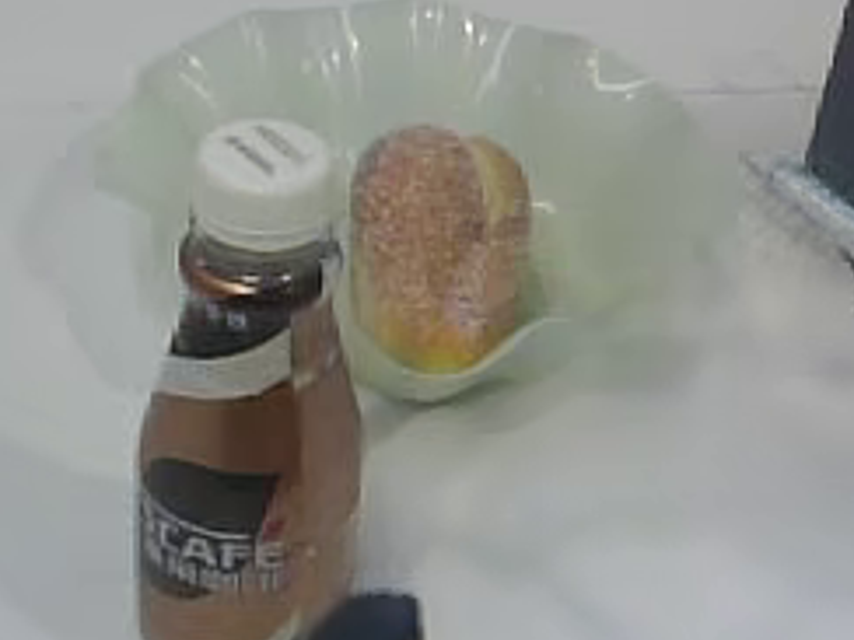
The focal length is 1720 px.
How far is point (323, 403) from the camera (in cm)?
42.7
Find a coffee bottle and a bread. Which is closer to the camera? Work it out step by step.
Coffee bottle: pixel (250, 456), depth ~ 42.0 cm
Bread: pixel (442, 204), depth ~ 56.8 cm
Compare the depths: 42.0 < 56.8
Closer to the camera: coffee bottle
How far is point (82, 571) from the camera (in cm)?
50.2
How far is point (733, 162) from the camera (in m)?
0.73
